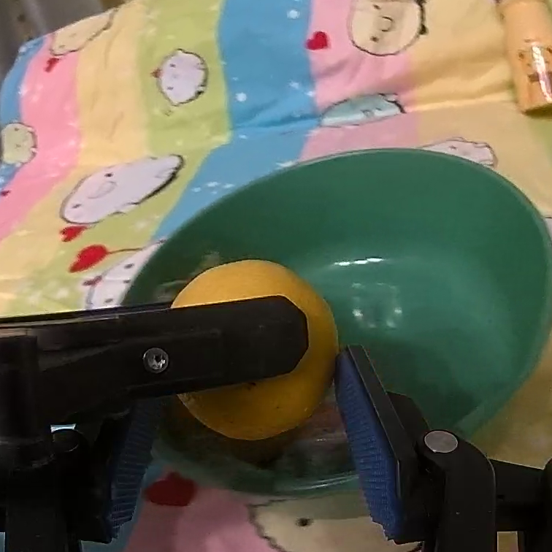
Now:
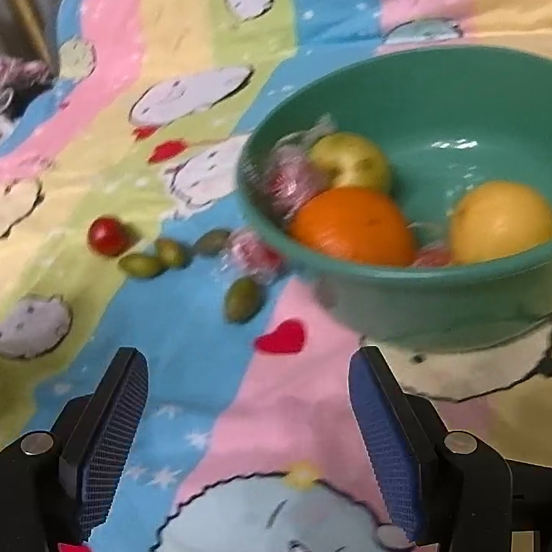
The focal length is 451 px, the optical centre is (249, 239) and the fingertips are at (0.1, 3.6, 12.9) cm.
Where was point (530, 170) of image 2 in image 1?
[459, 290]
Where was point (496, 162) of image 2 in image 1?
[421, 282]
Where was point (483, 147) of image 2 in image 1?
[408, 264]
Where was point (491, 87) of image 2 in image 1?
[414, 197]
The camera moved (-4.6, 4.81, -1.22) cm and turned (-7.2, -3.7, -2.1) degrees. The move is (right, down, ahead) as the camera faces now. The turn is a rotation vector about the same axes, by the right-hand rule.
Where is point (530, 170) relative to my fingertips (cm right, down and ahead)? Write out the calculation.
Match in image 1: (459, 290)
Lens distortion: too large to triangulate
Depth by eye ~ 24.5 cm
Right of the camera ~ 17.9 cm
Down from the camera ~ -4.4 cm
Offset = (right, down, depth) - fingertips = (17.9, -4.4, 24.5) - (0.1, 3.6, 12.9) = (17.8, -8.0, 11.6) cm
Between the fingers? no
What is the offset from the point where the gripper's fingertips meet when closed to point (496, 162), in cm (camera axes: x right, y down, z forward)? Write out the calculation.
Match in image 1: (421, 282)
Lens distortion: too large to triangulate
Depth by eye ~ 26.5 cm
Right of the camera ~ 16.4 cm
Down from the camera ~ -5.1 cm
Offset = (right, down, depth) - fingertips = (16.4, -5.1, 26.5) - (0.1, 3.6, 12.9) = (16.3, -8.7, 13.6) cm
Between the fingers? no
